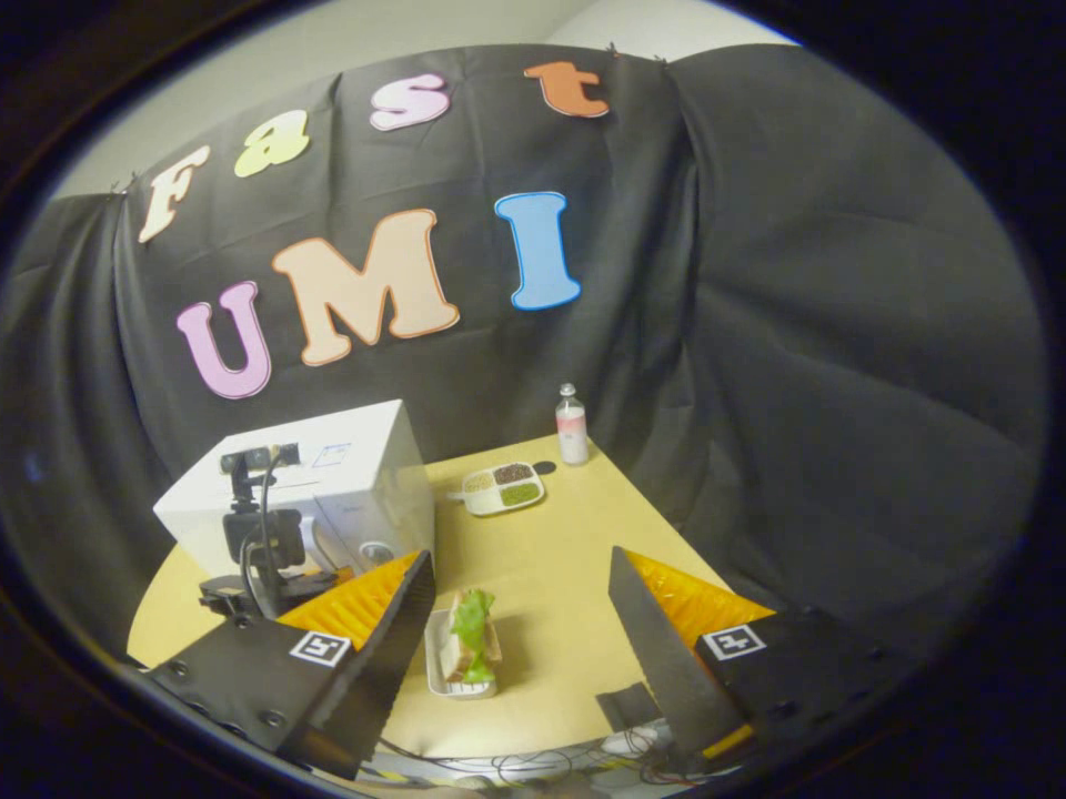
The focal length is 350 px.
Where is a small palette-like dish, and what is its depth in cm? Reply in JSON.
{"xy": [501, 489], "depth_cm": 69.6}
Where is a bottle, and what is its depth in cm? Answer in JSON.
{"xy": [570, 414], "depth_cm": 70.5}
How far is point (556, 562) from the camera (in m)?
0.50
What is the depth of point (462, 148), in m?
0.57
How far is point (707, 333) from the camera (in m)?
0.78
